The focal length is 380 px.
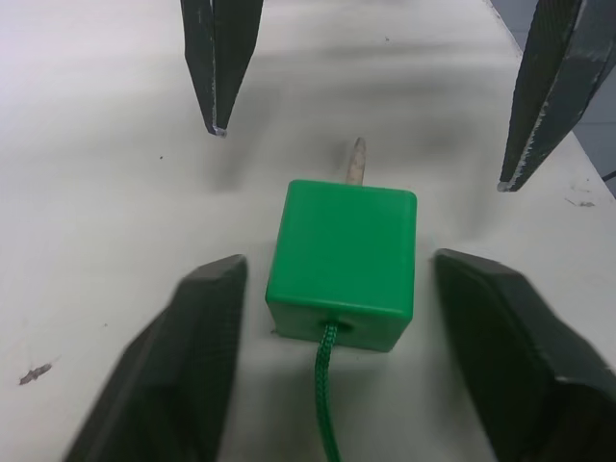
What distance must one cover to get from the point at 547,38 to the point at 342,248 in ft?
0.209

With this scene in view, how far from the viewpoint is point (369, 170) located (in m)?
0.121

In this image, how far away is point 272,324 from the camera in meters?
0.095

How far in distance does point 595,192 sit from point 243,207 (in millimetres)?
108

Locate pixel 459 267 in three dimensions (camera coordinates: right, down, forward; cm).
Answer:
(3.4, 0.8, 8.5)

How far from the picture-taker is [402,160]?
0.404 ft

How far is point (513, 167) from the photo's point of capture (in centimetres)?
8.6

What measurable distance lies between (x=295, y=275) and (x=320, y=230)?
0.012 m

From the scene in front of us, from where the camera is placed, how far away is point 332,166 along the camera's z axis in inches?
4.84

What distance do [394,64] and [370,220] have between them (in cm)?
9.8

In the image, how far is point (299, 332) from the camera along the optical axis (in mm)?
83

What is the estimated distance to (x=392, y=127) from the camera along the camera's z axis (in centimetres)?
13.2

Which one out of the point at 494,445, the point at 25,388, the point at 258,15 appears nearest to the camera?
the point at 494,445

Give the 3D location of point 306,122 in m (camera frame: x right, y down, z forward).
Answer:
(0.000, -0.038, 0.135)

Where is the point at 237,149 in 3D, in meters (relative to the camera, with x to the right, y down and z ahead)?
(-0.024, -0.027, 0.128)

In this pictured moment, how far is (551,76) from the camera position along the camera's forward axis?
0.249ft

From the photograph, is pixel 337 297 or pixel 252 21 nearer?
pixel 337 297

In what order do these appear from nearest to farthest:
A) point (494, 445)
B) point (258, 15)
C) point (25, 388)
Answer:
point (494, 445) → point (25, 388) → point (258, 15)

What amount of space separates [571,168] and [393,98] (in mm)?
63

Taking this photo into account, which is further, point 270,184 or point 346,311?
point 270,184

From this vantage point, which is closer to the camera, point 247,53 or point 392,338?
point 392,338

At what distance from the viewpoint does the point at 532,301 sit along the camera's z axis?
6.6 centimetres

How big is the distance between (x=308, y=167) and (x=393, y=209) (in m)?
0.047
